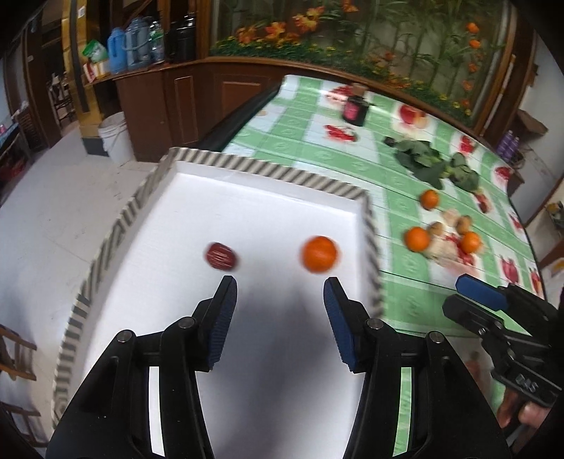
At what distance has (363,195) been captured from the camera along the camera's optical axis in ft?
0.743

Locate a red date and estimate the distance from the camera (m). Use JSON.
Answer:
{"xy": [221, 256], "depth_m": 0.171}

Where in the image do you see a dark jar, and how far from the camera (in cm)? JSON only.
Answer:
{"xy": [356, 109], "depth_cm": 39.0}

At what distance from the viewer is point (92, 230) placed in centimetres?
102.3

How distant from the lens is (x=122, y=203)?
1.176 metres

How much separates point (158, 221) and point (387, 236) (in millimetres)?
256

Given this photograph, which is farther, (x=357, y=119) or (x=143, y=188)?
(x=357, y=119)

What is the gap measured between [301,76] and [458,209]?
0.487 meters

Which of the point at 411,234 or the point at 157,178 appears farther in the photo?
the point at 411,234

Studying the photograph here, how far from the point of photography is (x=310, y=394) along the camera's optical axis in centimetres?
12.9

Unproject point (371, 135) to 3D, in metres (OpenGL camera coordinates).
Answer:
(0.196, 0.203, -0.403)

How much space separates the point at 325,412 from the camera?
0.119 metres

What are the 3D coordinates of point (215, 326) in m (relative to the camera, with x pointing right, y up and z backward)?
(-0.026, -0.039, -0.081)

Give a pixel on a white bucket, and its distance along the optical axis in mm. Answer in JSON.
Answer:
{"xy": [115, 141], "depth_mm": 1227}

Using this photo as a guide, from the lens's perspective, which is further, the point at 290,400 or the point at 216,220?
the point at 216,220

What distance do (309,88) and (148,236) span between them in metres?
0.521

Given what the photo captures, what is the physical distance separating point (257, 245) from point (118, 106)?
79.07 inches

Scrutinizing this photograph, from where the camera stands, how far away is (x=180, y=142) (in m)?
1.315

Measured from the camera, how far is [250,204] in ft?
0.749

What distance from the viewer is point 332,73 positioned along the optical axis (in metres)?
0.912
